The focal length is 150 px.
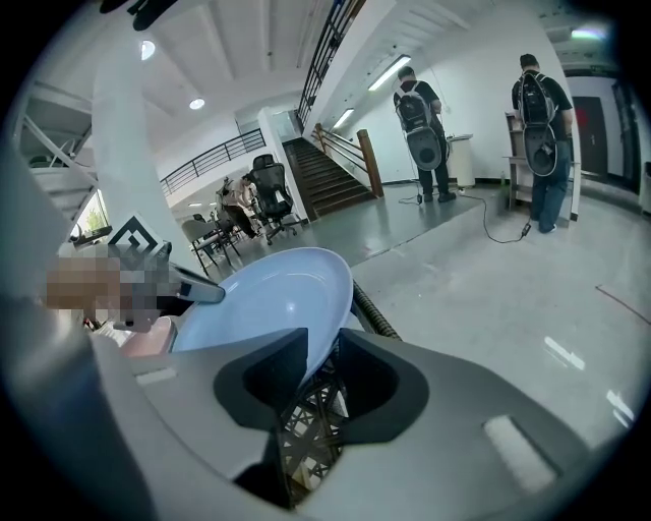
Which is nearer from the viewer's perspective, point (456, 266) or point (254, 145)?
point (456, 266)

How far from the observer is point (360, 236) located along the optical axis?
52.90 inches

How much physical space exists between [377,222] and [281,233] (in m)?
1.638

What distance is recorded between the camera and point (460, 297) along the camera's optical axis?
731 millimetres

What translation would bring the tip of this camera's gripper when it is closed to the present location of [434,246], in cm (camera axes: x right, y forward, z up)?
(83.5, 92.5, 11.3)

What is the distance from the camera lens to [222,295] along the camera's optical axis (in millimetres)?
220

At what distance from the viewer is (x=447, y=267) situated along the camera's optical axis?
0.956 m

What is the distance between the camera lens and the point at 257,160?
1671mm

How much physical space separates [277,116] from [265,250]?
21.751 feet

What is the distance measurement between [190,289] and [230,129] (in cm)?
748.7

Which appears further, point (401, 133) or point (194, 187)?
point (194, 187)

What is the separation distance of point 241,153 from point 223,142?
0.914 meters

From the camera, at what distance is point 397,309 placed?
837 millimetres

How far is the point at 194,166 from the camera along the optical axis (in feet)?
14.231

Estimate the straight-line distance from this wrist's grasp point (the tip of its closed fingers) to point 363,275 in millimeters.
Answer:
878

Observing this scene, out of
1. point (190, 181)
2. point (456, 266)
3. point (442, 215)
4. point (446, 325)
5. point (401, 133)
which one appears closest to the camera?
point (446, 325)

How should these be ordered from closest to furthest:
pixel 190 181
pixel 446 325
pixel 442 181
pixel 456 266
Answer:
pixel 446 325 < pixel 456 266 < pixel 442 181 < pixel 190 181

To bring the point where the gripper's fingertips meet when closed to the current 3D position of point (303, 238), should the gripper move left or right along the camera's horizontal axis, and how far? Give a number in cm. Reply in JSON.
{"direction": "left", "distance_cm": 26.7}

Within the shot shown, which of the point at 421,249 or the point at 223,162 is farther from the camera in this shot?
the point at 223,162

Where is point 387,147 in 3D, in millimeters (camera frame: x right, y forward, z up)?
(1569, 3349, 2781)

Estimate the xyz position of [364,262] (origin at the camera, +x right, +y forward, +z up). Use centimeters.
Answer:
(24.0, 94.3, -4.6)

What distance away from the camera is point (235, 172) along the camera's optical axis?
4974mm

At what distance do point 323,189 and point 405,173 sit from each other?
2.123m

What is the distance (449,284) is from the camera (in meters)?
0.841

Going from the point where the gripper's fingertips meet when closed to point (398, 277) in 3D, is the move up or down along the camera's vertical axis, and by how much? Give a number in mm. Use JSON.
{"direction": "down", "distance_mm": 105}

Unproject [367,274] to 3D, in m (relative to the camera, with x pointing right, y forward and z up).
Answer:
(0.263, 0.951, -0.124)
